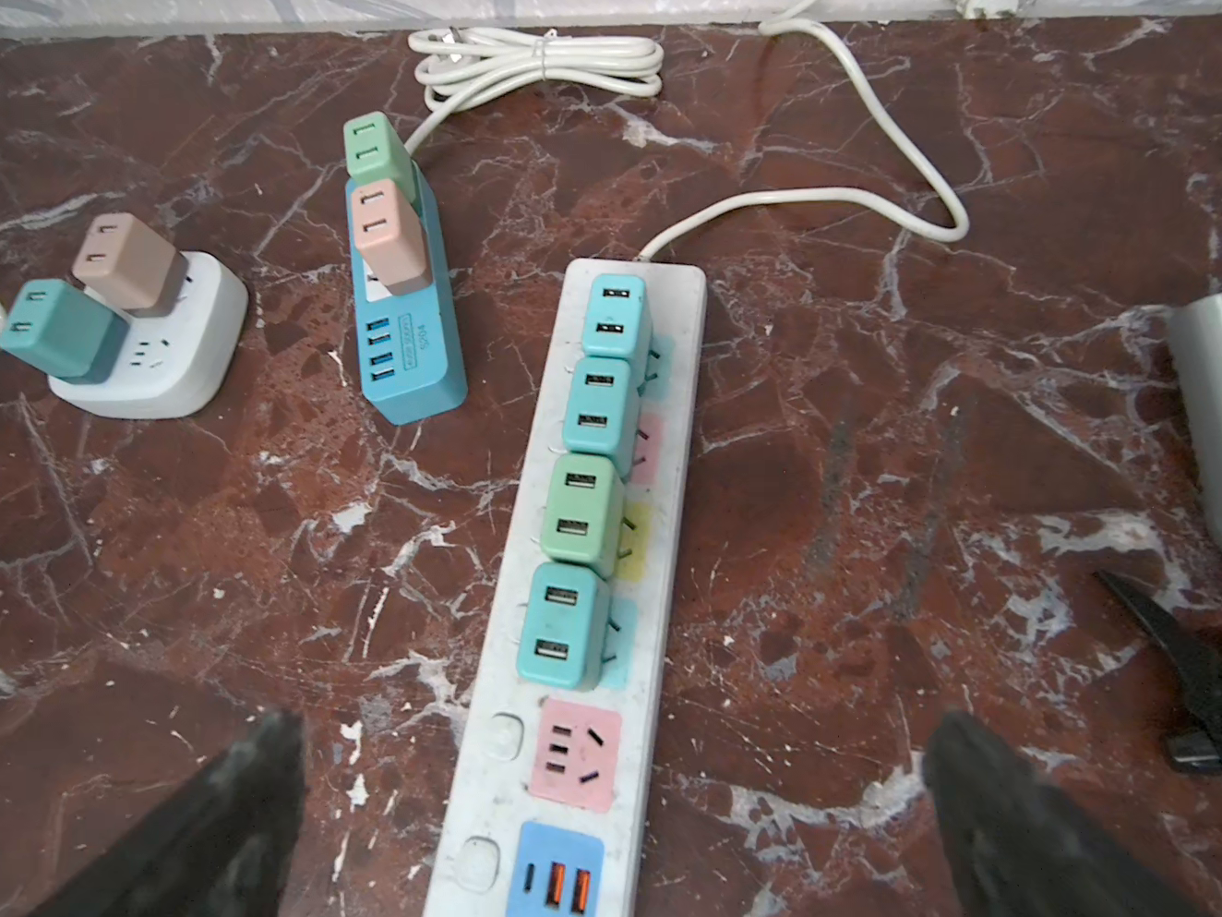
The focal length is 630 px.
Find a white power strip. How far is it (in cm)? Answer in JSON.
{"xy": [474, 876], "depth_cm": 24.4}
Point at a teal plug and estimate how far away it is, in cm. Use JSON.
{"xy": [62, 334], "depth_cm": 34.2}
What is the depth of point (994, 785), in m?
0.077
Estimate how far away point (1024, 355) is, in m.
0.331
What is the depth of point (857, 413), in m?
0.331
